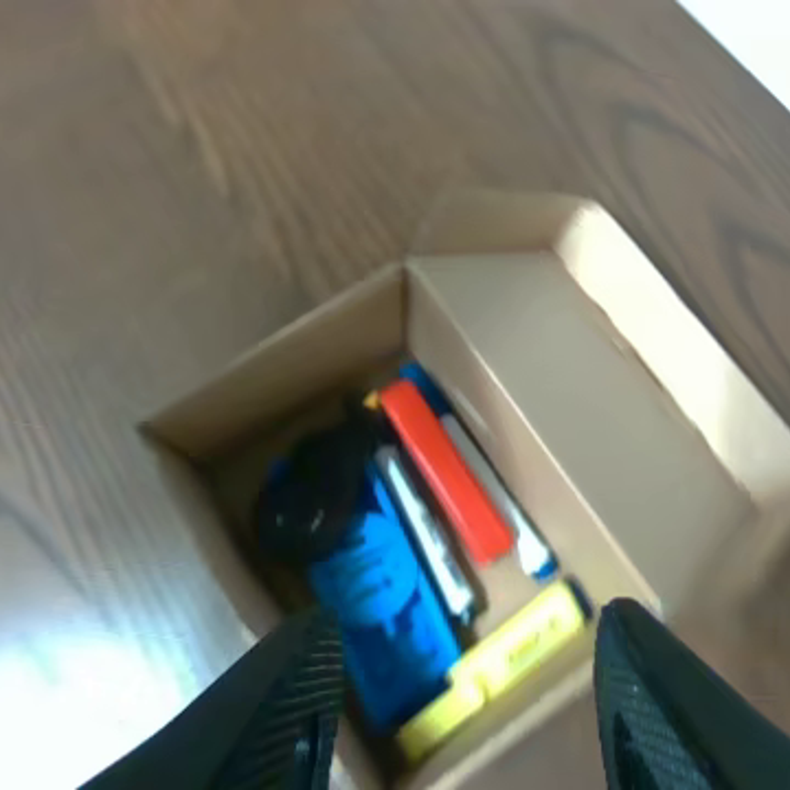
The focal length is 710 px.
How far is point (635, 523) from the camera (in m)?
0.310
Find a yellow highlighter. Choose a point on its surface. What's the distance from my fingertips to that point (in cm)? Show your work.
Where the fingertips would meet: at (461, 653), depth ≈ 9.5 cm
Yellow highlighter: at (525, 639), depth ≈ 35.1 cm
Forward = object depth − fingertip depth = 35.1 − 9.5 = 25.6 cm
Right of the fingertips ≈ 3.1 cm
Down from the fingertips ≈ 8.8 cm
Total distance = √(forward² + right² + down²) = √(25.6² + 3.1² + 8.8²) = 27.2 cm
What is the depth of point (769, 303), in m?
0.443
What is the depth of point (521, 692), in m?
0.314
